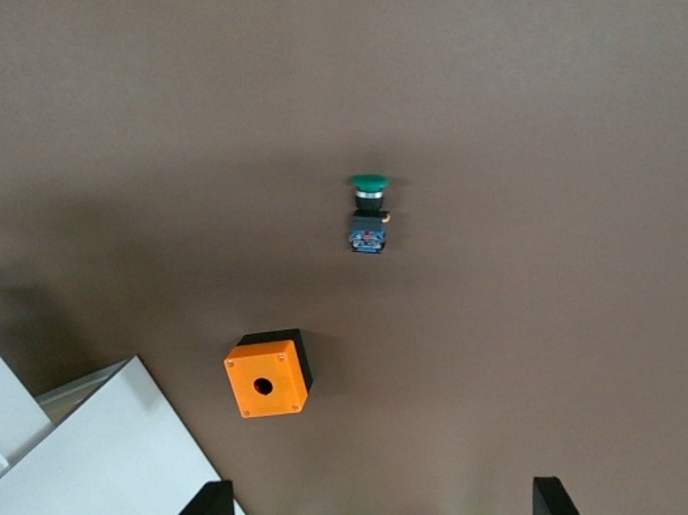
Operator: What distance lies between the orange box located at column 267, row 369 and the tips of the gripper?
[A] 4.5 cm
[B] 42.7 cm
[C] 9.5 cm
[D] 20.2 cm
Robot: B
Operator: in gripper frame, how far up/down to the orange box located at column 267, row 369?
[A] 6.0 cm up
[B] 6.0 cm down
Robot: B
